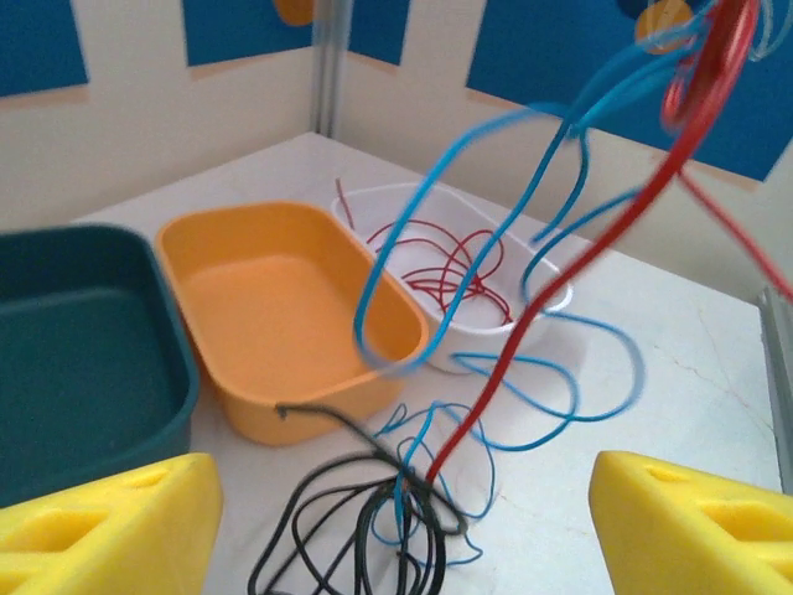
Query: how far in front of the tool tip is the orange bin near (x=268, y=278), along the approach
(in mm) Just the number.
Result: 373
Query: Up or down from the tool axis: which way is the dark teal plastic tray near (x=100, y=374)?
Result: down
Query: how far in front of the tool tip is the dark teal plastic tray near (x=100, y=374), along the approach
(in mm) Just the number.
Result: 231
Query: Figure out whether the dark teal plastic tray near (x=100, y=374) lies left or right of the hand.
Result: left
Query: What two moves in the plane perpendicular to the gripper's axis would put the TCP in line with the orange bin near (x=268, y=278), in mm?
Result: 132 to the left, then 121 down
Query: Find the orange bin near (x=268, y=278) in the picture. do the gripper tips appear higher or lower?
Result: lower
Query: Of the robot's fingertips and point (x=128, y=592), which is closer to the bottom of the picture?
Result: point (x=128, y=592)
